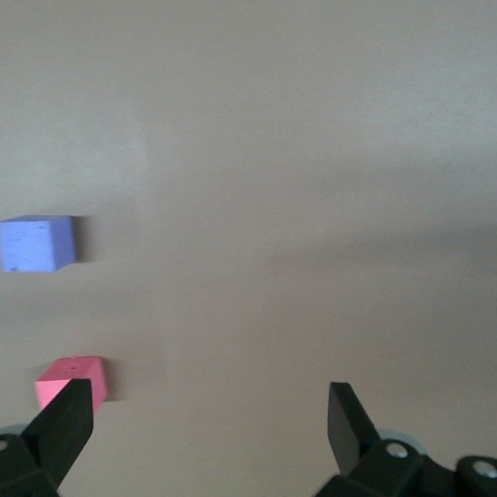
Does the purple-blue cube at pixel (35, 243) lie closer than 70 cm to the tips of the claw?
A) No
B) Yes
B
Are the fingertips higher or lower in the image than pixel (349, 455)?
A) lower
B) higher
B
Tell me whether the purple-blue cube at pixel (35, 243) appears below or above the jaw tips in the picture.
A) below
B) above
B
